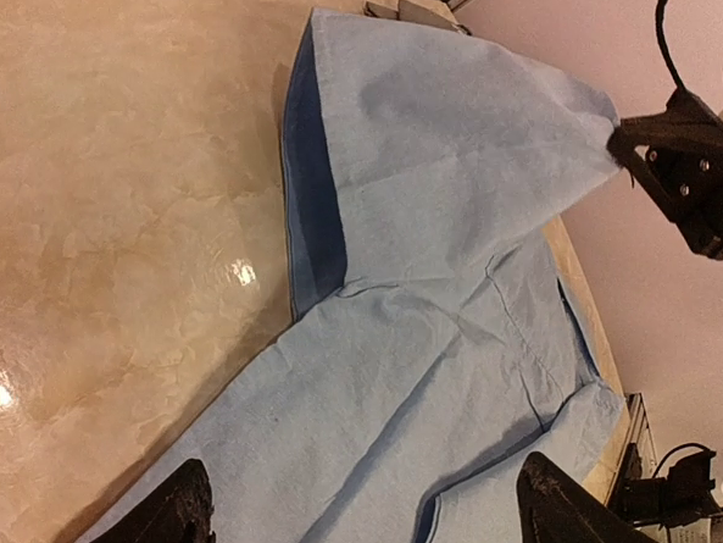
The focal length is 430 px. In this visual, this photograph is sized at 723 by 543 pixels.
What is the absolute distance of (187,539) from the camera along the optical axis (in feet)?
0.260

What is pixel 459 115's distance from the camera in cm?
20.8

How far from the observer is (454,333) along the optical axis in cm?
30.6

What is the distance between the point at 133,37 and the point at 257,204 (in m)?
0.136

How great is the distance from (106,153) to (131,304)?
0.261 ft

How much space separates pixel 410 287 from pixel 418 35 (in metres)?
0.158

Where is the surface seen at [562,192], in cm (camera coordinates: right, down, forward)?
(10.8, -4.2, 21.1)

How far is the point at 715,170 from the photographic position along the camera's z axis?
17.6 centimetres

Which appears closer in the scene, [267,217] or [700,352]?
[267,217]

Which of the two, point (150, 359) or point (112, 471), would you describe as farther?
point (150, 359)

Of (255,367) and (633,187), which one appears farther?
(633,187)

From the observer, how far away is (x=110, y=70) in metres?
0.198

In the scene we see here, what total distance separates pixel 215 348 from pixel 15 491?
120mm

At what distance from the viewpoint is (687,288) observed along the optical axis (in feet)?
1.694

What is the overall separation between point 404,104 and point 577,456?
1.207 feet

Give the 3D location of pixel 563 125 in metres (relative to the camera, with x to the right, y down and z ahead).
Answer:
(0.104, -0.075, 0.195)

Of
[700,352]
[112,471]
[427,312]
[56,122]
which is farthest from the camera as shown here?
[700,352]

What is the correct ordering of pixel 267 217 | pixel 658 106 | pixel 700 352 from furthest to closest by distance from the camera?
pixel 700 352 > pixel 658 106 > pixel 267 217

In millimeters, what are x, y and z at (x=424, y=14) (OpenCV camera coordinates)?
(67, -270, 395)

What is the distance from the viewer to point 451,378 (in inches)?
11.41

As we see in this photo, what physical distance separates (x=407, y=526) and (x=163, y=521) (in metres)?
0.202

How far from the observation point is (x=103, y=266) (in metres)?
0.176

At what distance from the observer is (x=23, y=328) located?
0.471 feet
